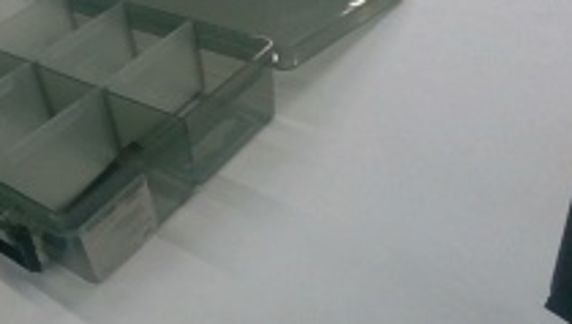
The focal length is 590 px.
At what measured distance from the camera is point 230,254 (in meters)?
0.232

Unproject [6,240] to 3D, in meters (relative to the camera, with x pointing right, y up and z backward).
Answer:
(-0.107, -0.030, -0.216)

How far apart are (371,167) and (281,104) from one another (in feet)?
0.209

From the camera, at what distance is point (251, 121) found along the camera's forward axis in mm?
278

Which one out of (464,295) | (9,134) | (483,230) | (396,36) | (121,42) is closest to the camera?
(464,295)

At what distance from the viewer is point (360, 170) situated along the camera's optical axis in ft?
0.872

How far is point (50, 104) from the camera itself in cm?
28.5

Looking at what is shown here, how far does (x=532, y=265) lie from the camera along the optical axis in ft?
0.730

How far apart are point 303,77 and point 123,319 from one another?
0.168m

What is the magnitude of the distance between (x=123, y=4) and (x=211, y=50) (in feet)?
0.190

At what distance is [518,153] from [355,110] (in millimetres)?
76

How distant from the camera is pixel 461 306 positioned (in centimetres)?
21.0

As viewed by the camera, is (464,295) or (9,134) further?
(9,134)

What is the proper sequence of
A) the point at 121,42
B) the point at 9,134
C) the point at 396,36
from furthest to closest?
the point at 396,36
the point at 121,42
the point at 9,134

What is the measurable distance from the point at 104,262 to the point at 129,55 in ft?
0.479

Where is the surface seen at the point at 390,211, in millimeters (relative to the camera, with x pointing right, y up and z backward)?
(42, -20, -246)

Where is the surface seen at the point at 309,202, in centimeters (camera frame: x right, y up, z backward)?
(0.9, -1.7, -25.2)

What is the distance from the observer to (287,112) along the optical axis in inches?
11.86

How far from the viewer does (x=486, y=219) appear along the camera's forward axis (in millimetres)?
240

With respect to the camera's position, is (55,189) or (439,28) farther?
(439,28)

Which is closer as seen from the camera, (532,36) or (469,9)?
(532,36)

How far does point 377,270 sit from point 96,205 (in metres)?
0.106

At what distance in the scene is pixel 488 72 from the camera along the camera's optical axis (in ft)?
1.041
